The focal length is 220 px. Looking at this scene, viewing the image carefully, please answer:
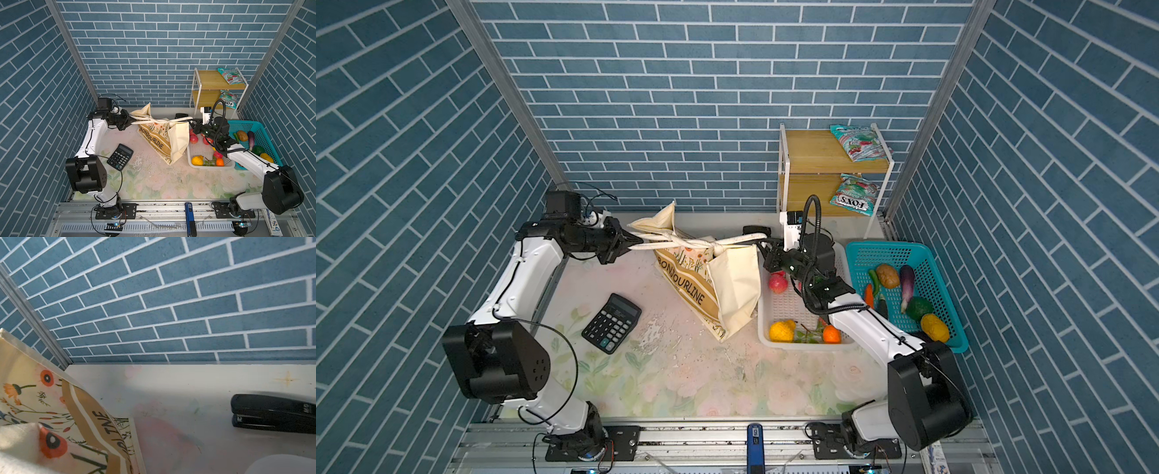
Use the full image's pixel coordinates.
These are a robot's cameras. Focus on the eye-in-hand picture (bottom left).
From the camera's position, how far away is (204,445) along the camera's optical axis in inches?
15.39

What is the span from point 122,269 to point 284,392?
0.370 meters

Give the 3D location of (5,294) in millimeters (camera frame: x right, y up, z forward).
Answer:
(-501, 190, 663)

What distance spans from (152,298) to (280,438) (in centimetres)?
33.4

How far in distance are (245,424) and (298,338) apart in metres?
0.178

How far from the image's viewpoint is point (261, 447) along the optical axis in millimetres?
363

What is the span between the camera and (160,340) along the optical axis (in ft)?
1.934

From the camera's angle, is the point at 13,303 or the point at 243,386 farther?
the point at 13,303

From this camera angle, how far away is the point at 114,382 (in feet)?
2.016

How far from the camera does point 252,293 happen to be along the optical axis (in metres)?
0.439

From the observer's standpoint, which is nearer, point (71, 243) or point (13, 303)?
point (71, 243)

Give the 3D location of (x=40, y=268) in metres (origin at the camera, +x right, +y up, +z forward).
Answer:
(-0.327, 0.226, 0.585)

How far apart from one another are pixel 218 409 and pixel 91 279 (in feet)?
1.292

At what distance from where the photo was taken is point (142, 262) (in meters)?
0.469

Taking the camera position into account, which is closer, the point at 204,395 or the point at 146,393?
the point at 204,395

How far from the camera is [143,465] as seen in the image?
1.277 feet

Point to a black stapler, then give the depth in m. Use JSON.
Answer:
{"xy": [273, 413], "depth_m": 0.357}

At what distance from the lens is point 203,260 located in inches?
16.89
